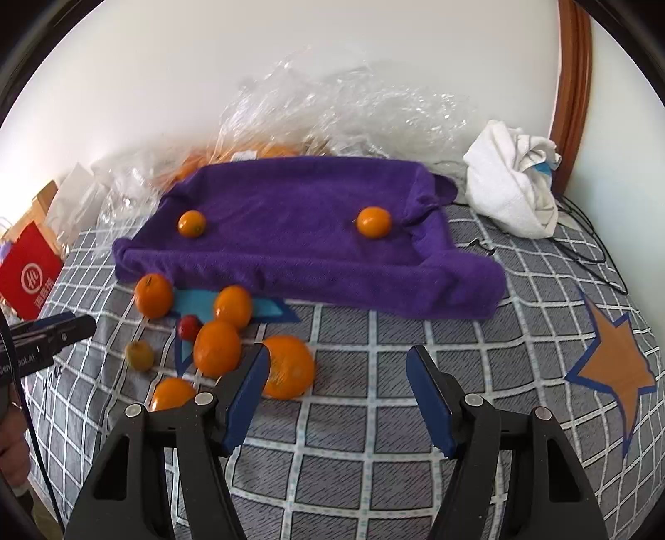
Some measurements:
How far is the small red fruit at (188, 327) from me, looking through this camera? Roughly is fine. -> around 176 millimeters
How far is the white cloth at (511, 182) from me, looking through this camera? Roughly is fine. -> around 222 millimeters
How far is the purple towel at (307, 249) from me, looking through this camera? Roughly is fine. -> around 243 millimeters
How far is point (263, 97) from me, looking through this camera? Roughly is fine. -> around 337 millimeters
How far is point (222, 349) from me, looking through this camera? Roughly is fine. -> around 152 millimeters
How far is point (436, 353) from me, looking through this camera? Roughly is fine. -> around 169 millimeters
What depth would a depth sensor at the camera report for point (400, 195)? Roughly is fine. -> around 301 millimeters
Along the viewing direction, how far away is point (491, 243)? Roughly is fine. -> around 233 millimeters
